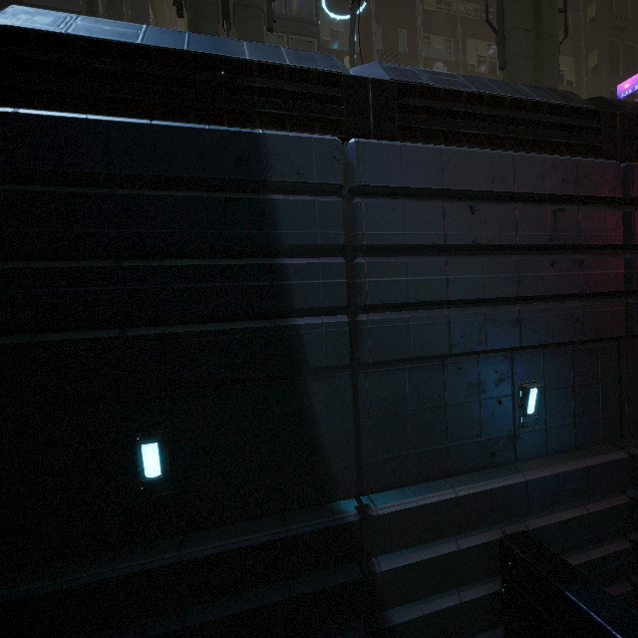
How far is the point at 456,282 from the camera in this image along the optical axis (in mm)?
5512

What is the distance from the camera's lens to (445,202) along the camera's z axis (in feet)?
18.0

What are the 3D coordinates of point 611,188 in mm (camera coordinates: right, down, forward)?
(5869, -2609, 6398)

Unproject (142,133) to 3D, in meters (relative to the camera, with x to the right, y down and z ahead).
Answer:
(-2.36, -2.48, 4.25)

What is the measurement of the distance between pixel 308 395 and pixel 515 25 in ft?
48.0

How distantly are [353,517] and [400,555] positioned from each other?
3.97ft

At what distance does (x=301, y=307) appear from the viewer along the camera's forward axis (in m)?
4.83

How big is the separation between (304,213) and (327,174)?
723mm

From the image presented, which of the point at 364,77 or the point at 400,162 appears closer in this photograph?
the point at 400,162

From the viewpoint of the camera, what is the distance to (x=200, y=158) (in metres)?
4.45

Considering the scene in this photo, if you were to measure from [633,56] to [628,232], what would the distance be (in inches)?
945

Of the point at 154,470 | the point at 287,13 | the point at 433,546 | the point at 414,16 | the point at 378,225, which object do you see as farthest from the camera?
the point at 414,16

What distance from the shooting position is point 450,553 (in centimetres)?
555

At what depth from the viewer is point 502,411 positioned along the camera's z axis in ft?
19.9

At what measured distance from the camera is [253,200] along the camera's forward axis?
4633 millimetres

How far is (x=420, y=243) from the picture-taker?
5.33 m

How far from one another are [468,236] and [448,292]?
1.06m

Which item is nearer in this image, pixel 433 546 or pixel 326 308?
pixel 326 308

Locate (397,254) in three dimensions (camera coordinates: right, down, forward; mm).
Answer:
(1339, -1100, 5457)

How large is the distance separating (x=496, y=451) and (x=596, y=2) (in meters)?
29.2

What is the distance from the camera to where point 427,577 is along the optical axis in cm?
544

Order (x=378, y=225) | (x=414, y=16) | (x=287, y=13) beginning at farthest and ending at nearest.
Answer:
(x=414, y=16)
(x=287, y=13)
(x=378, y=225)
